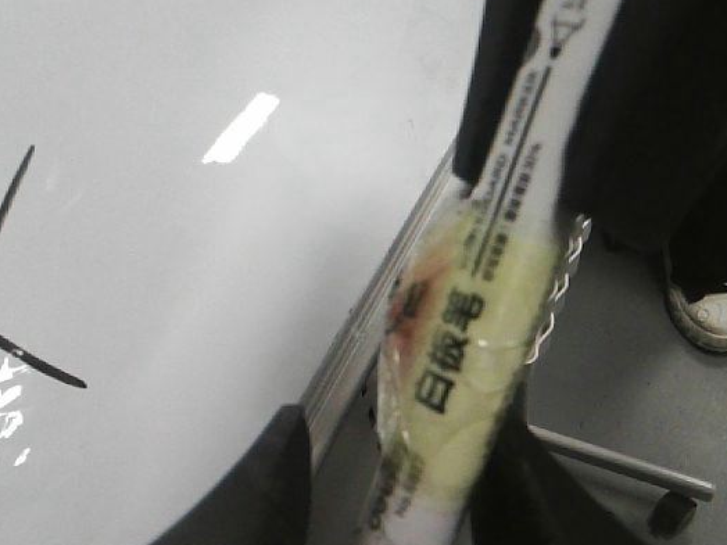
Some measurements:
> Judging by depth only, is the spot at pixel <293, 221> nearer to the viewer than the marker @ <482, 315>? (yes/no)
No
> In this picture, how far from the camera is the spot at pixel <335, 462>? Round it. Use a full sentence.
Along the camera's viewing axis, the spot at pixel <335, 462> is 0.24 m out.
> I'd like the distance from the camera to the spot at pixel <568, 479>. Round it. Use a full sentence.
From the viewpoint of this photo, the spot at pixel <568, 479> is 0.09 m away.
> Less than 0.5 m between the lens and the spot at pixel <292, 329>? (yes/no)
Yes
